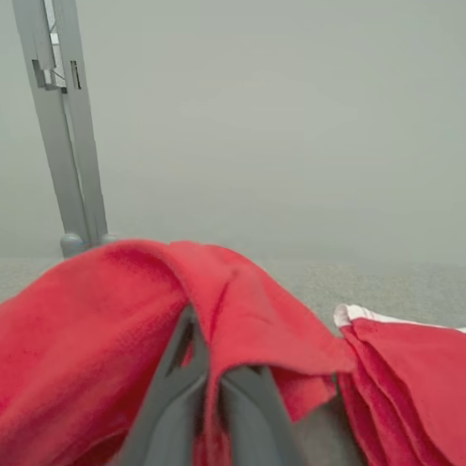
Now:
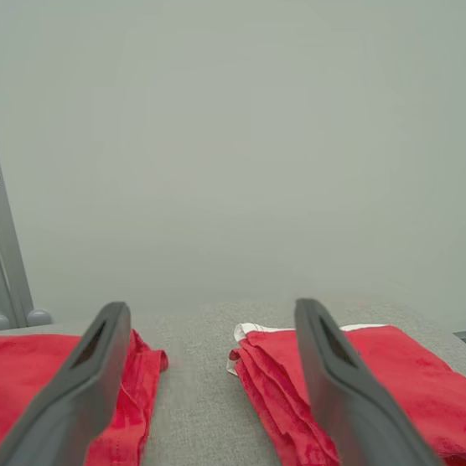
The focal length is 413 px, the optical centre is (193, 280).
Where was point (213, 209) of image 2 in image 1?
[317, 144]
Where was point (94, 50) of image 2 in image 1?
out of view
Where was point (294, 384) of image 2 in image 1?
[418, 411]
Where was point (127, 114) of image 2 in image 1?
[234, 17]
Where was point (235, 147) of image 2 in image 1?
[359, 70]
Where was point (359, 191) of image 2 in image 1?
out of view
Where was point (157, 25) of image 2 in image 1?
out of view
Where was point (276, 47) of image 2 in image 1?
out of view
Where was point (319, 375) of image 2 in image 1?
on the gripper
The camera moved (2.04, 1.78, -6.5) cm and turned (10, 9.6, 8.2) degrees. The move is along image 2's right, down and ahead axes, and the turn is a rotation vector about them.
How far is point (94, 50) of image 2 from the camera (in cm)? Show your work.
Match in image 1: out of view, so can't triangulate
Estimated depth ≈ 57.6 cm
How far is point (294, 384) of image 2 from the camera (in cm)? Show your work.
Match in image 1: (418, 411)
Lens distortion: small
Corrected for the turn = (418, 411) rotated by (-10, -9.6, -8.2) degrees = (367, 452)
Shift in x = 367 − 294 = 73 px
Pixels from centre = 367 − 193 = 174 px
Depth = (focal length × move right − pixels from centre × move ahead) ÷ shift = (413 × 2.04 − 174 × (-6.5)) ÷ 73 = (842.52 − (-1131)) ÷ 73 = 1973.52 ÷ 73 = 27.0 cm
